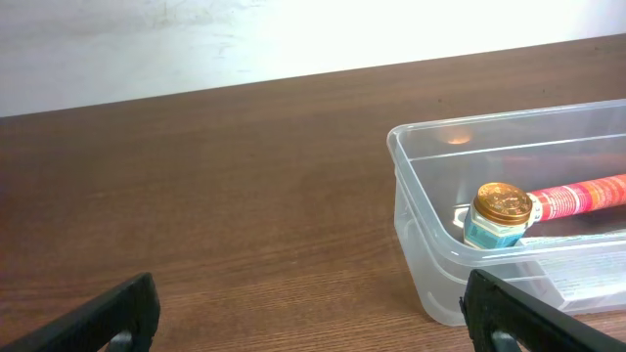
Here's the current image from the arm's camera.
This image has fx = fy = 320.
Of the surface at (284, 218) and the surface at (315, 49), the one nearer the lens is the surface at (284, 218).
In this image, the depth of the container at (411, 197) is roughly 20.8 cm.
Comparing how far the surface at (140, 78) and the surface at (234, 181) are from the camera, the nearer is the surface at (234, 181).
Checking the surface at (125, 79) against the surface at (603, 173), the farther from the camera turns out to be the surface at (125, 79).
From the lens, the surface at (479, 273) is about 9.0 cm away.
The surface at (284, 218) lies at a distance from the container at (411, 197) of about 15.5 cm.
The distance separating the surface at (479, 273) and the surface at (140, 78) is roughly 62.8 cm.
